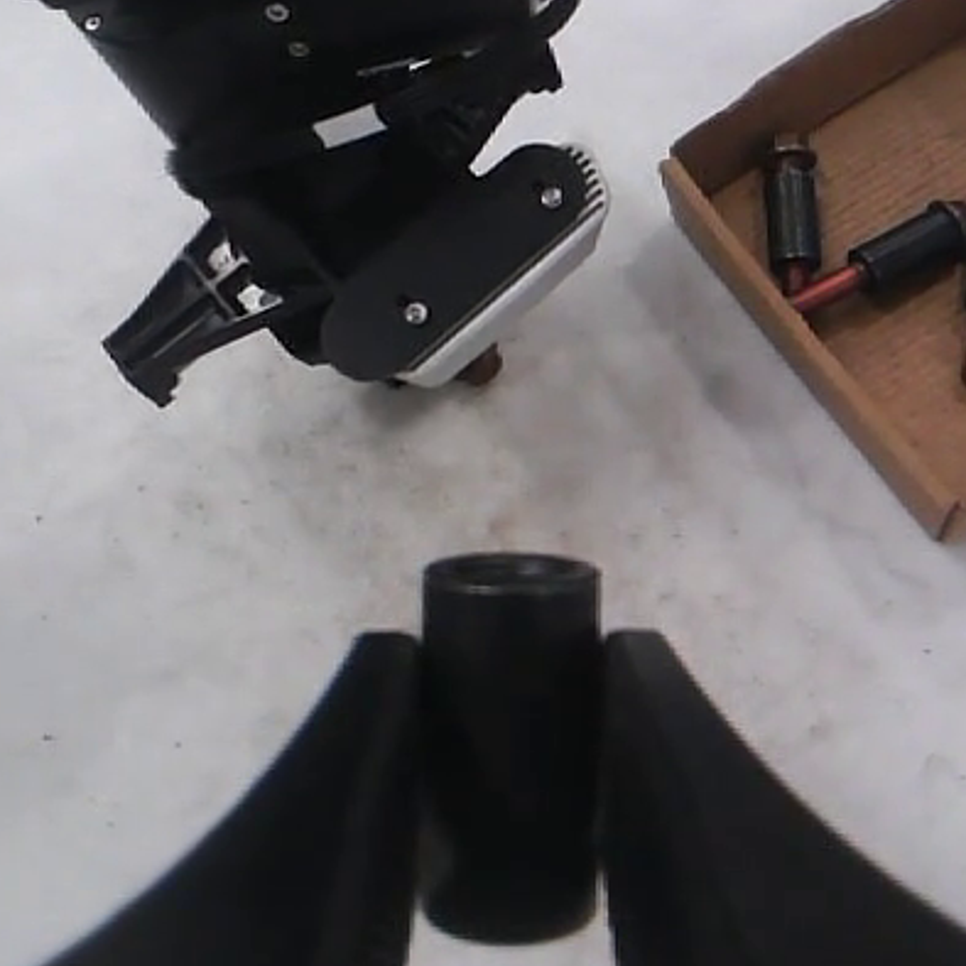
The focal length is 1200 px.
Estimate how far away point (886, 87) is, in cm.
44.9
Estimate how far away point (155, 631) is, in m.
0.423
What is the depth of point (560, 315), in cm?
44.0
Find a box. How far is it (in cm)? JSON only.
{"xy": [805, 354], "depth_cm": 38.3}
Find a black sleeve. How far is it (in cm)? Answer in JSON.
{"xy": [513, 746], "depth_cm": 10.9}
